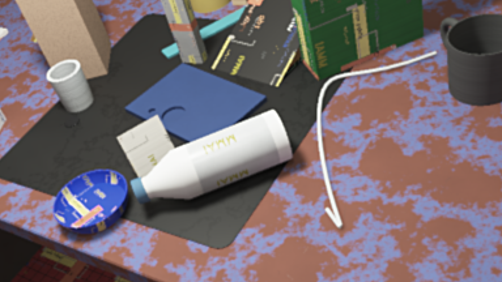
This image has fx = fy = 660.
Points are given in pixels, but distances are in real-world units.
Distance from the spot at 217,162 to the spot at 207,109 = 16cm
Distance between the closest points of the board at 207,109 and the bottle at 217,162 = 3cm
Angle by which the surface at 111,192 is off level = 0 degrees
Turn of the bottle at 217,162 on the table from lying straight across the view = 18 degrees
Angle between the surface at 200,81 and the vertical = 90 degrees
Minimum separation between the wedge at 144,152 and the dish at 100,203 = 2cm
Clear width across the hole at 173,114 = 3cm
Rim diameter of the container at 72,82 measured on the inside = 4cm
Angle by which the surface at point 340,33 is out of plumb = 0 degrees
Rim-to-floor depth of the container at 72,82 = 6cm
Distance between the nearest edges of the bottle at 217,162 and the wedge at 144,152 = 4cm
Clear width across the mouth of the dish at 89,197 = 9cm
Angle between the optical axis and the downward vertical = 50 degrees
